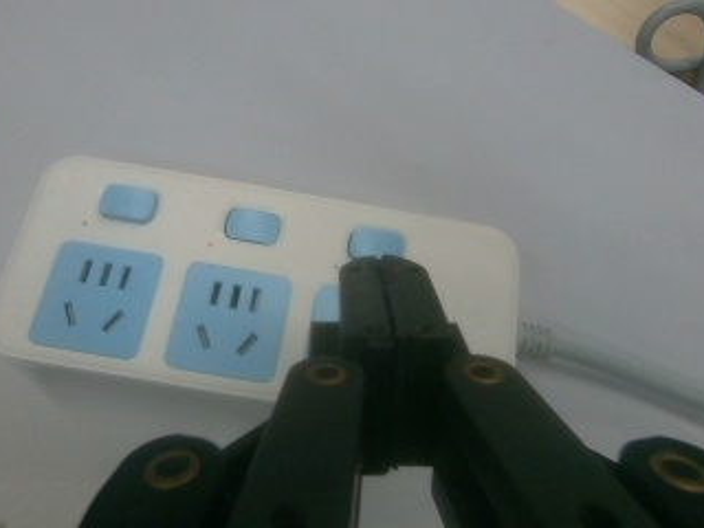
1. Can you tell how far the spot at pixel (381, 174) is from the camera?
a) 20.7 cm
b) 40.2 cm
a
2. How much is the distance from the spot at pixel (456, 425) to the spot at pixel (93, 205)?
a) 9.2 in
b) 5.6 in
b
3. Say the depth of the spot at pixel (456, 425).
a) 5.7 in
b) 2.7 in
b
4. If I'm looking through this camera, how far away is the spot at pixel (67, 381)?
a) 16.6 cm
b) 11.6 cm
a
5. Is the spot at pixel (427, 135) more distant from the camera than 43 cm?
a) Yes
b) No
b
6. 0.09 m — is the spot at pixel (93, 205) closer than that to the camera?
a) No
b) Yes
a
